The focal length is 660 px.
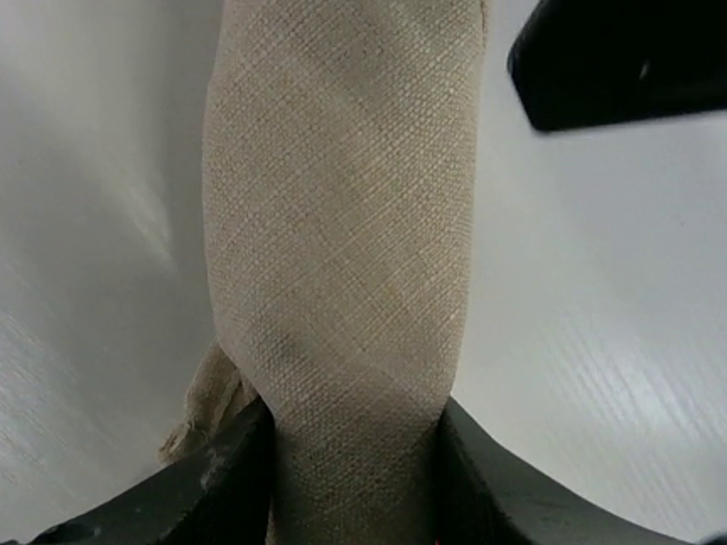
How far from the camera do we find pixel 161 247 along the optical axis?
0.454 feet

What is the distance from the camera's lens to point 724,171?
207mm

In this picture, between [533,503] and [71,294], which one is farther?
[71,294]

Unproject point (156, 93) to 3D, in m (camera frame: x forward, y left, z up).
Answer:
(0.135, 0.042, 0.036)

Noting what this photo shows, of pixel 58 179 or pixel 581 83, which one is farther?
pixel 58 179

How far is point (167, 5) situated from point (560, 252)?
0.379 feet

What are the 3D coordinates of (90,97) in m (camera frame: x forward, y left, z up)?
(0.130, 0.054, 0.034)

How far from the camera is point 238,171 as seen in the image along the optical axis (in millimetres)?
121

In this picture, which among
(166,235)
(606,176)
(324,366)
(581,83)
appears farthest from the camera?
(606,176)

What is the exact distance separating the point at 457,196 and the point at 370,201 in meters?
0.019

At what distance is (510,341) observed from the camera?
0.586 ft

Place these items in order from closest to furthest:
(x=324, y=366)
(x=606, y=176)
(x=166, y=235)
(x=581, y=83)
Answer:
(x=581, y=83)
(x=324, y=366)
(x=166, y=235)
(x=606, y=176)

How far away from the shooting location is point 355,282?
118 millimetres

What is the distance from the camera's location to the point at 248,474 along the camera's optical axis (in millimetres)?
108

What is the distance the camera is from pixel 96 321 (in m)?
0.134

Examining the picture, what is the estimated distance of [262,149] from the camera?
11.9 cm

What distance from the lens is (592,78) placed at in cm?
7.7

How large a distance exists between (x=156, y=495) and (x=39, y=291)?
6.3 cm

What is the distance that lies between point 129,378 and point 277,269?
46mm

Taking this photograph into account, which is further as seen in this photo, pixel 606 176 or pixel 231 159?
pixel 606 176

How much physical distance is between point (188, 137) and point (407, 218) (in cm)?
5.2

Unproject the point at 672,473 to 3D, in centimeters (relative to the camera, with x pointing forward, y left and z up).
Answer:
(21.2, -10.0, -6.5)

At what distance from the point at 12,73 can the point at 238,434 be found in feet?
0.262
